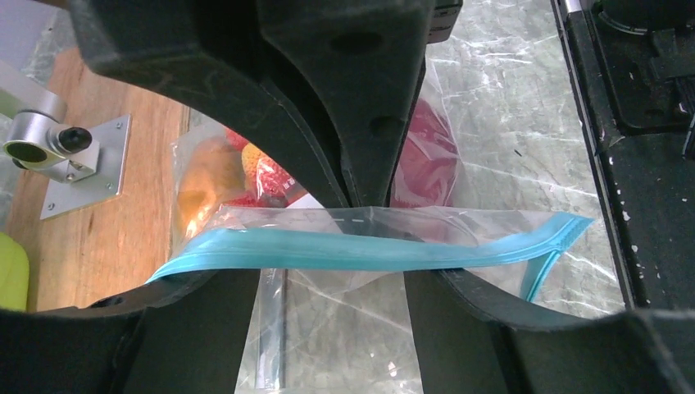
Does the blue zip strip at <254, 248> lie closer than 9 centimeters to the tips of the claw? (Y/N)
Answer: Y
